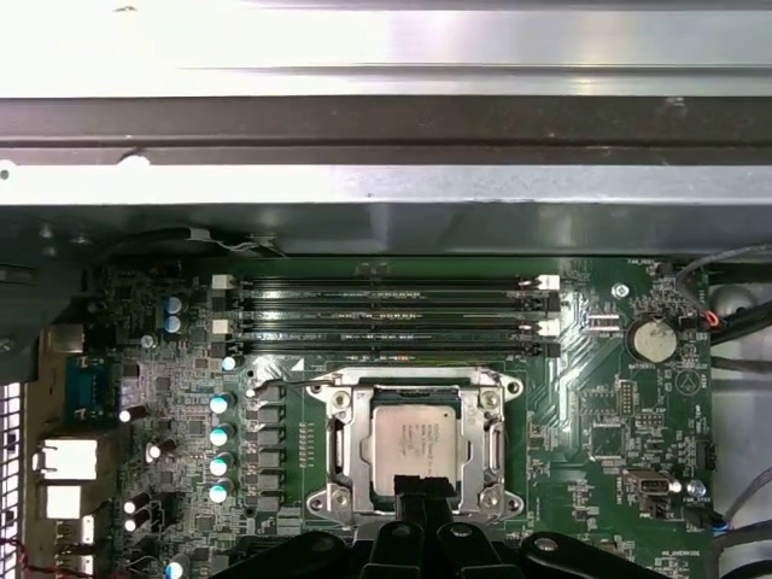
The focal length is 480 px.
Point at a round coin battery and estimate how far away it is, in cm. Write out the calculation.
Location: (651, 341)
Edge pixels: (625, 334), (676, 343)
Size in pixels = √((676 − 625)² + (343 − 334)²) = 52 px
Real size ≈ 2.3 cm
Distance = focal length × real size / size in pixels = 480 × 2.3 / 52 = 21.2 cm
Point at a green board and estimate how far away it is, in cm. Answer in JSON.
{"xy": [603, 411], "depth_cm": 22.8}
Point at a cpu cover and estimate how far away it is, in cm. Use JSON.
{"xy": [344, 448], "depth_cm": 22.2}
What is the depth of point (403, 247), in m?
0.207
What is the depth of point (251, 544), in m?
0.225
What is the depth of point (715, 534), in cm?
21.3
